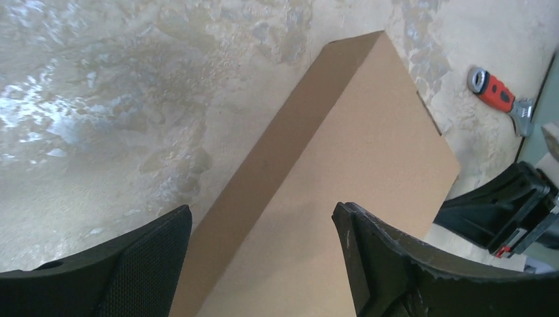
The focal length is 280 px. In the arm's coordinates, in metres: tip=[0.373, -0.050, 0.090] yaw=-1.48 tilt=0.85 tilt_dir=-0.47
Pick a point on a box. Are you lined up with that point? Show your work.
Box: pixel (352, 146)
Going straight down, the gripper lands at: (217, 179)
Gap right in the picture: about 0.076 m
Gap up in the picture: about 0.027 m
Picture right, in the arm's axes = (cos(yaw), sin(yaw)) = (cos(-1.48), sin(-1.48)) = (0.091, -0.996)
Picture up, in the arm's axes = (-sin(yaw), cos(yaw)) = (0.996, 0.091)
Move = gap right * picture right + gap up * picture up = 0.076 * (0.091, -0.996) + 0.027 * (0.996, 0.091) = (0.034, -0.073) m
New position = tip + move = (0.373, -0.050) + (0.034, -0.073) = (0.407, -0.123) m
Length of the move = sqrt(0.034^2 + (-0.073)^2) = 0.081 m
Lined up (within 0.02 m)? 0.081 >= 0.02, so no
